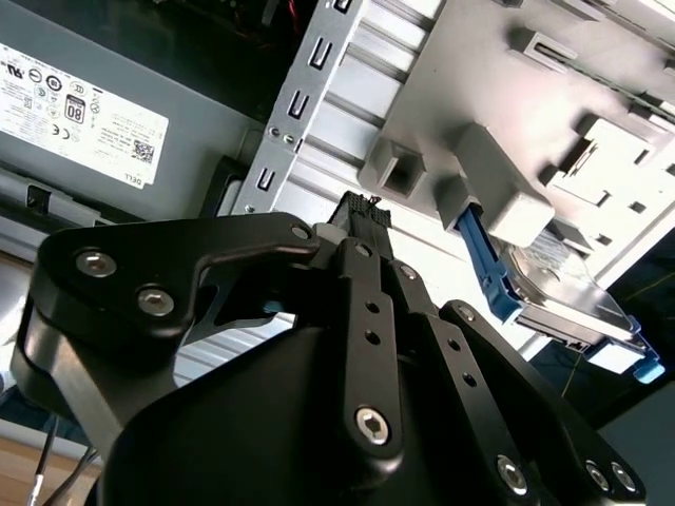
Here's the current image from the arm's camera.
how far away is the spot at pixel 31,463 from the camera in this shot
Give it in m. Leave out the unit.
0.662
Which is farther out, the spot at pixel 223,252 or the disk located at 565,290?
disk located at 565,290
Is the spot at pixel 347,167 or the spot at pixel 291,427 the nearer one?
spot at pixel 291,427
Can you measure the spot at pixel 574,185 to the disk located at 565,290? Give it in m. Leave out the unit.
0.123
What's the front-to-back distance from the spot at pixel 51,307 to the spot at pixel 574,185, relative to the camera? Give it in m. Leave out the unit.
0.280
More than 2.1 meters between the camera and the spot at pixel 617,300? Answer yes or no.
No.
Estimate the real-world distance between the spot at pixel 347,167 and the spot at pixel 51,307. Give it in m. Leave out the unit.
0.317
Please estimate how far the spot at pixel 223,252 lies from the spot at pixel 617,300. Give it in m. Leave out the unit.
1.626
